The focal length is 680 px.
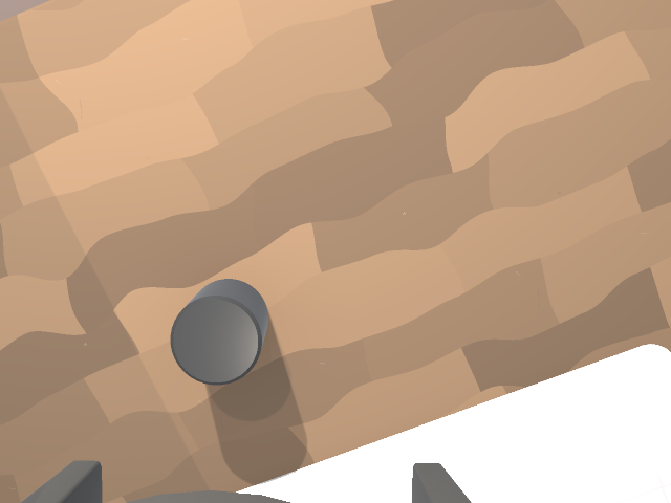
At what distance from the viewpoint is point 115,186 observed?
28.7cm

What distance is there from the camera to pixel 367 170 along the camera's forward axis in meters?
0.291

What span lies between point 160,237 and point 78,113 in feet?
0.204

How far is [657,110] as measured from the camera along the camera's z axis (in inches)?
11.55

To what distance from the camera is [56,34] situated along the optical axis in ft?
0.917

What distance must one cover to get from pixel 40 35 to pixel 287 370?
17.6 cm

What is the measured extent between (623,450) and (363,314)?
0.131 m

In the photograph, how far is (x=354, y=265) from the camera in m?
0.295

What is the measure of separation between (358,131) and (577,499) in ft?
0.626

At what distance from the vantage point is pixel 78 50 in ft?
0.920

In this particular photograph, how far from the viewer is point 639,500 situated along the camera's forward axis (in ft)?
1.019

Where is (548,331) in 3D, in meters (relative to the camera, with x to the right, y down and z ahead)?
(0.093, 0.035, 0.302)

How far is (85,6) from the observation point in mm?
279

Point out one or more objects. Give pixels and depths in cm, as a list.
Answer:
- cylinder [220, 332]: 25.2 cm

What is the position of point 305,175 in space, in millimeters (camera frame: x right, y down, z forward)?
(-13, -32, 290)
